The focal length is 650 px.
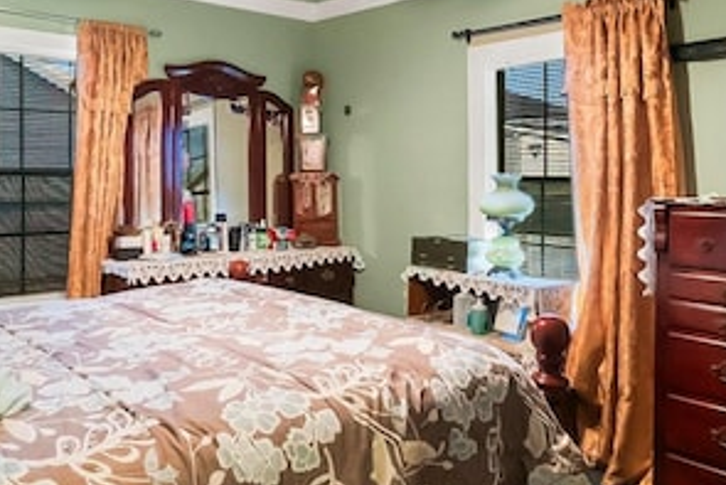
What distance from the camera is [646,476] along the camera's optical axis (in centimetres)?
317

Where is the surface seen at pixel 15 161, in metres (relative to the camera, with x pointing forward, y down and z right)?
(3.46, -0.46, -1.94)

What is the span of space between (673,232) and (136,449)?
2.17 meters

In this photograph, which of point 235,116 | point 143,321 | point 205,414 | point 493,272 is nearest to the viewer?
point 205,414

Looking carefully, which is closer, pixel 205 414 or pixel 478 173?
pixel 205 414

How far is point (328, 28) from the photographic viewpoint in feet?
14.9

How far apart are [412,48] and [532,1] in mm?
846

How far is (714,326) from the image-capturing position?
8.58 ft

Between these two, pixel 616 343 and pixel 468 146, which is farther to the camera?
pixel 468 146

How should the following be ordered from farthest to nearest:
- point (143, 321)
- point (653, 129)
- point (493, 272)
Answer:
point (493, 272) → point (653, 129) → point (143, 321)

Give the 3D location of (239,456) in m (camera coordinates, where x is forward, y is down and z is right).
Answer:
(1.41, 0.43, -0.26)

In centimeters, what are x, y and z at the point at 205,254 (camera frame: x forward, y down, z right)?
(395, 5, -97)

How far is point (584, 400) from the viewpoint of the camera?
3332 mm

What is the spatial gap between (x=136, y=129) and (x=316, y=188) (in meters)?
1.27

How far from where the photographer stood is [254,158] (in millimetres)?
4437

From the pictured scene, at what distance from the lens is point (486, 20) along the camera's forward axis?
367cm

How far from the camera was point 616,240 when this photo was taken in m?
3.14

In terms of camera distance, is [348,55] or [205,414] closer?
[205,414]

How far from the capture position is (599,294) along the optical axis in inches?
128

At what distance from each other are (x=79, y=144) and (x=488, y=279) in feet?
7.60

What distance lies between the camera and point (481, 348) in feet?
6.97

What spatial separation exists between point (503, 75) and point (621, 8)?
825mm

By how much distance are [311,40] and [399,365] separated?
3359mm
